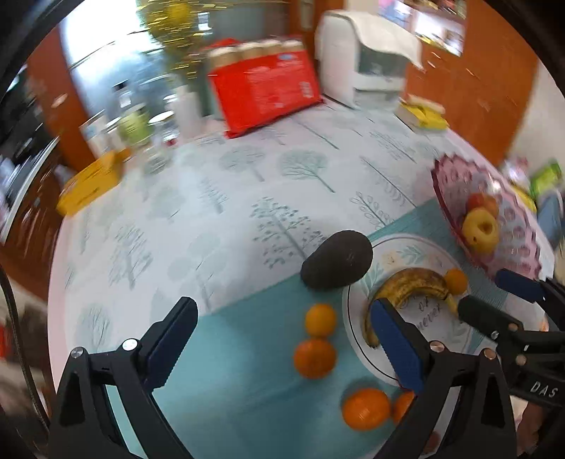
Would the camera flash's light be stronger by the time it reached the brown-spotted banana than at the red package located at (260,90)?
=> yes
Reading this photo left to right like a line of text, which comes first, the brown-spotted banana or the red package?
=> the red package
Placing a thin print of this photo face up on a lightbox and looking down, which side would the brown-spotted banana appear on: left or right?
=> right
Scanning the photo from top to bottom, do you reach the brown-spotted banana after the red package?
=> yes
